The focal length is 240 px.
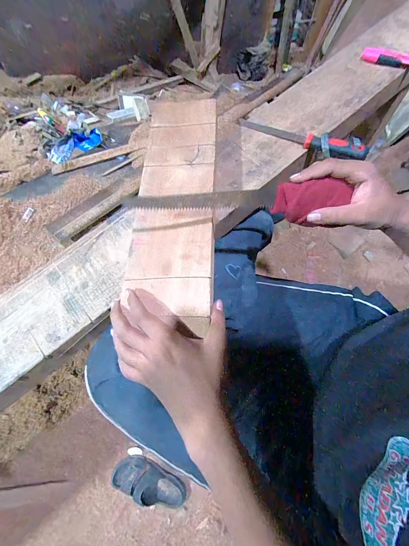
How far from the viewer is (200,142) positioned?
1.296ft

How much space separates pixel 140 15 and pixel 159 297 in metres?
1.745

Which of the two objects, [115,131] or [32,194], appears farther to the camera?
[115,131]

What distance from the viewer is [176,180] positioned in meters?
0.371

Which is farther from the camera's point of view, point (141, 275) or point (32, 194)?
point (32, 194)

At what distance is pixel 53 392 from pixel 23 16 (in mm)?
1968

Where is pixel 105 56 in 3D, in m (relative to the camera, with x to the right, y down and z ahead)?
(-0.632, -1.382, 1.504)

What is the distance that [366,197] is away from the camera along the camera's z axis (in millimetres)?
286

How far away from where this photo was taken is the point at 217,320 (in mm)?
291

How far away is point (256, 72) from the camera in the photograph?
165.9 cm

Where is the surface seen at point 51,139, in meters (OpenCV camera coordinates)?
(-0.609, -0.527, 0.935)

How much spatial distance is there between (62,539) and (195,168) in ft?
4.197

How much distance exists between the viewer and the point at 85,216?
2.669ft

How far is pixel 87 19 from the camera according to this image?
134.5cm

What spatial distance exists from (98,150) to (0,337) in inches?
32.66

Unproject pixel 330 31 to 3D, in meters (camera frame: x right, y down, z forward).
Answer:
(0.736, -1.412, 1.379)

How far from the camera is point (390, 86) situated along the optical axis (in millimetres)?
482

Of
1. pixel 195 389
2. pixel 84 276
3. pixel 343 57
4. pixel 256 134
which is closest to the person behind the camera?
pixel 195 389

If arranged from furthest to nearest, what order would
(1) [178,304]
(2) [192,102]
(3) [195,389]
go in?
(2) [192,102] → (1) [178,304] → (3) [195,389]

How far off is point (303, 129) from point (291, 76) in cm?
151.5

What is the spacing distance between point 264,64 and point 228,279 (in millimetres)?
1880

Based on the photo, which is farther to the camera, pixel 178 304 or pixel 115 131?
pixel 115 131

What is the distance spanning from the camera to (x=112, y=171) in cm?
92.8
